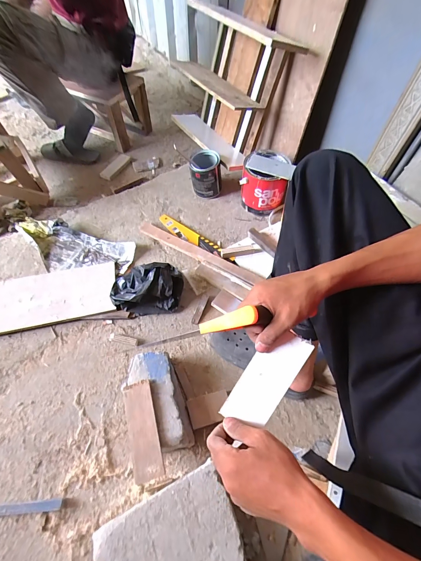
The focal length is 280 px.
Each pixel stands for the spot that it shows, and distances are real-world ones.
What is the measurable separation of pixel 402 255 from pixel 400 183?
555 millimetres

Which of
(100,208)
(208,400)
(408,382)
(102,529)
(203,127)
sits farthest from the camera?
(203,127)

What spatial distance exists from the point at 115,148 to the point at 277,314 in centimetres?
122.1

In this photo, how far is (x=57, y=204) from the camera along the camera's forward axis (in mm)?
1076

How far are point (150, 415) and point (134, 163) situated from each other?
3.308 feet

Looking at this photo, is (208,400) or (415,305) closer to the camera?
(415,305)

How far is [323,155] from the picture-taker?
1.402 feet

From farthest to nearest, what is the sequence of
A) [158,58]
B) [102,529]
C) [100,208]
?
[158,58] → [100,208] → [102,529]

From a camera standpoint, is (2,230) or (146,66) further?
(146,66)

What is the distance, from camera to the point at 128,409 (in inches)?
23.03

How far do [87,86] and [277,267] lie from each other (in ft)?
3.173

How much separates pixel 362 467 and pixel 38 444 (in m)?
0.658

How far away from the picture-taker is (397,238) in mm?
360

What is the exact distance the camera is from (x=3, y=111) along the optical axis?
136.9cm

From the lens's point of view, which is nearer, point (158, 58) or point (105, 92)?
point (105, 92)

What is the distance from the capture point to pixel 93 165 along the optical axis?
1193 mm

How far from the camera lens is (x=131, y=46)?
3.629 feet

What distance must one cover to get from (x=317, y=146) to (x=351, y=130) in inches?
4.99

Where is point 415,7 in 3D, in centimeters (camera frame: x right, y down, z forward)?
(54.0, -71.9, 74.0)

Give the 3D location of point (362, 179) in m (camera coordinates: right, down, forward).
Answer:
(0.232, -0.155, 0.429)

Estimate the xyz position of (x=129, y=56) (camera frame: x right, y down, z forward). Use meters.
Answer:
(-0.327, -0.900, 1.128)

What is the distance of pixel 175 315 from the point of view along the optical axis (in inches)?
31.58

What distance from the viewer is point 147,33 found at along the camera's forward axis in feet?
5.338
